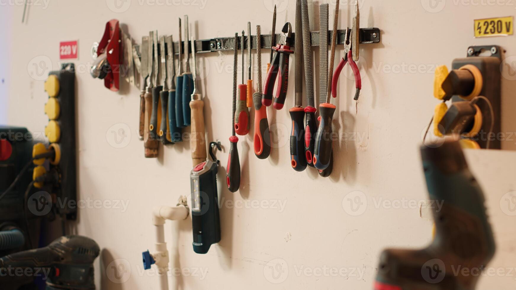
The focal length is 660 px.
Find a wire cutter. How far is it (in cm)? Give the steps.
Pixel: (282, 67)
Edges: (274, 108), (288, 22)
Size in the image = √((288 - 274)² + (108 - 22)²) = 87 px
Real size ≈ 16.3 cm
Depth = focal length · real size / size in the image = 660 · 16.3 / 87 = 123.7 cm
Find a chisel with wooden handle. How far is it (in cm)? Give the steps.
Pixel: (197, 119)
Edges: (193, 37), (198, 164)
Size in the image = √((198 - 193)² + (164 - 37)²) = 127 px
Real size ≈ 26.6 cm
Depth = focal length · real size / size in the image = 660 · 26.6 / 127 = 138.2 cm
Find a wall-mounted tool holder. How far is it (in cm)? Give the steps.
Pixel: (267, 40)
Edges: (174, 48), (379, 34)
Size in the image = √((379 - 174)² + (48 - 34)²) = 205 px
Real size ≈ 41.1 cm
Depth = focal length · real size / size in the image = 660 · 41.1 / 205 = 132.3 cm
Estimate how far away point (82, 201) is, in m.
1.693
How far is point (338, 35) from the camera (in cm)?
120.4
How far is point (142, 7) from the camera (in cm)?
149.6
